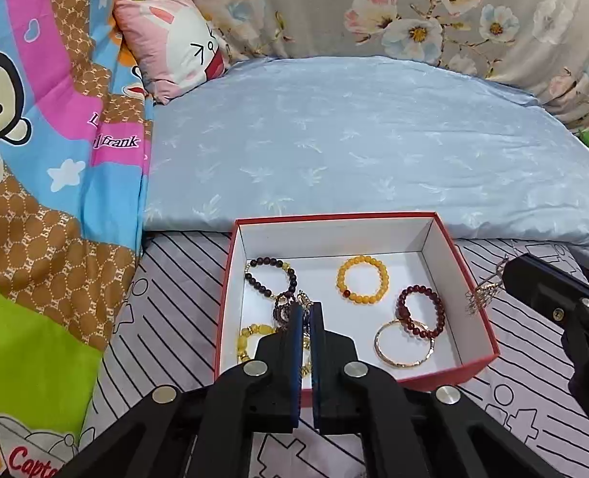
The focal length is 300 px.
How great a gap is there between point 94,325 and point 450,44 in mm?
1238

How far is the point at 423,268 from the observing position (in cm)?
33.7

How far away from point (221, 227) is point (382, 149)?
29.9cm

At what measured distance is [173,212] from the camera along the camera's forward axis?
367 mm

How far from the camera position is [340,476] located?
0.18 meters

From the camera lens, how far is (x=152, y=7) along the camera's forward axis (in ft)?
1.78

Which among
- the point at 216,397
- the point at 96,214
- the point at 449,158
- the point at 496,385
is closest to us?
the point at 216,397

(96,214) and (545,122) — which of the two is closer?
(96,214)

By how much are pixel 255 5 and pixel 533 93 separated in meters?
1.09

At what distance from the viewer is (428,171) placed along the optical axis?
0.43 metres

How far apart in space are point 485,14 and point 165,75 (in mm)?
1059

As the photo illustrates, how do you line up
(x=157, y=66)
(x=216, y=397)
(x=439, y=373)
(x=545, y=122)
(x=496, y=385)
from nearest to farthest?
(x=216, y=397) → (x=439, y=373) → (x=496, y=385) → (x=157, y=66) → (x=545, y=122)

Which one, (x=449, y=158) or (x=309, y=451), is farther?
(x=449, y=158)

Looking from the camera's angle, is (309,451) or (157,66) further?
(157,66)

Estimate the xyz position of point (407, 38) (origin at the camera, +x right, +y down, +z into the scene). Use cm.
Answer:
(38.8, -69.8, 80.2)

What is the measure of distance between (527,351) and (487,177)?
305 millimetres

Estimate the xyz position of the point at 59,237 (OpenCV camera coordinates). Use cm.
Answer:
(-29.3, 0.0, 28.3)

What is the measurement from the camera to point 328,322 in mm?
293

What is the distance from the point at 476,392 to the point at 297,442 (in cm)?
17.7

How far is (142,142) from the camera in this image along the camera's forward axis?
448mm

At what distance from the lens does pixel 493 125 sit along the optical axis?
604mm

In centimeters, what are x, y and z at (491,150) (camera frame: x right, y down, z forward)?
(41.0, -18.4, 49.8)

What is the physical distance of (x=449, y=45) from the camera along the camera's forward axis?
0.78 meters
